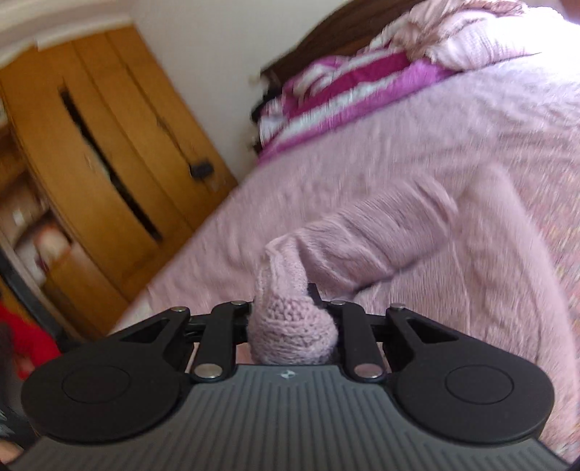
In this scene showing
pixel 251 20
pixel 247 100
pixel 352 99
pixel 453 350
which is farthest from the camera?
pixel 247 100

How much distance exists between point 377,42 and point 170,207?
2.02 metres

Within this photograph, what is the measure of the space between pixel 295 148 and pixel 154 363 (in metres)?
1.27

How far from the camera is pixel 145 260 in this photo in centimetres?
180.2

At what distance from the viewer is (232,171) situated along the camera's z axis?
2.81 meters

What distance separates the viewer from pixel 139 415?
3.8 centimetres

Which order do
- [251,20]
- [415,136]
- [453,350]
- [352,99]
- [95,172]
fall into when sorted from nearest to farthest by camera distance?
[453,350] → [415,136] → [352,99] → [95,172] → [251,20]

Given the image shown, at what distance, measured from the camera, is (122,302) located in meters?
1.67

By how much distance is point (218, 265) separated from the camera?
538mm

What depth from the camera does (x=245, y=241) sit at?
0.57 meters

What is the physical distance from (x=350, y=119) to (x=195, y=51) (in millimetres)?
1960

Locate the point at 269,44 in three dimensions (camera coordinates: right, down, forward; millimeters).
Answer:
(-160, -1494, 1861)

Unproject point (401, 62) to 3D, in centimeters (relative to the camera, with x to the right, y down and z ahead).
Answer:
(60.3, -88.6, 117.2)

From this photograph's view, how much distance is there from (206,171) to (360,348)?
8.524 ft

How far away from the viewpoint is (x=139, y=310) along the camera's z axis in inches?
23.13

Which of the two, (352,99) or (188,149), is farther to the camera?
(188,149)

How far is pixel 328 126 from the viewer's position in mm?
1134

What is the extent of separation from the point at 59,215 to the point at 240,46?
1.97 meters

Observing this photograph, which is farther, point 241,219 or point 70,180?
point 70,180

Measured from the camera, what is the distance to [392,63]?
1206 mm

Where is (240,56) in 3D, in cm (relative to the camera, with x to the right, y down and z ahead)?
(-42.9, -148.4, 200.6)

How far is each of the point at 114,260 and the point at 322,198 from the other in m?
1.75

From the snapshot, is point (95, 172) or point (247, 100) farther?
point (247, 100)
